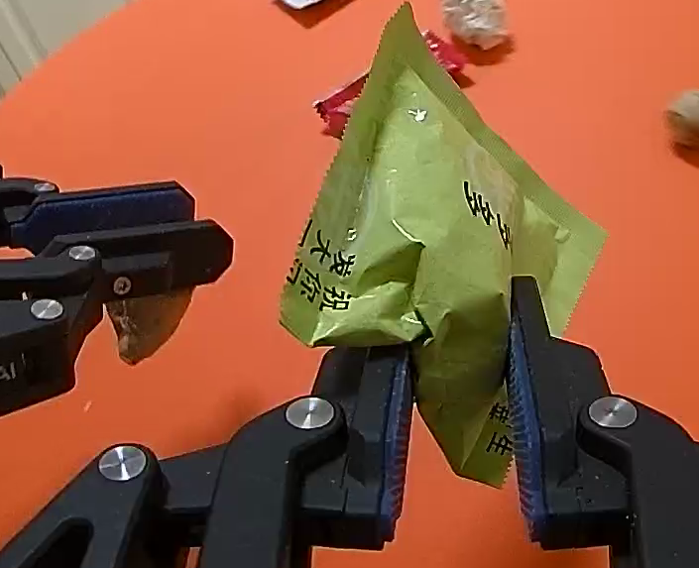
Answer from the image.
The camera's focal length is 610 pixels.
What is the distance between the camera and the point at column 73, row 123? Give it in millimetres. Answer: Its depth is about 362 millimetres.
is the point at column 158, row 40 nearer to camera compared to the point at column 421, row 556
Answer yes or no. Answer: no
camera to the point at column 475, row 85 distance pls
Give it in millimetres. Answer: I'd say 268 millimetres.
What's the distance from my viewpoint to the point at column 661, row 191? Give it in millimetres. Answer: Somewhere near 207 millimetres.
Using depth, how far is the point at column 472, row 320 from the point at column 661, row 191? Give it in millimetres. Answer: It's about 149 millimetres.
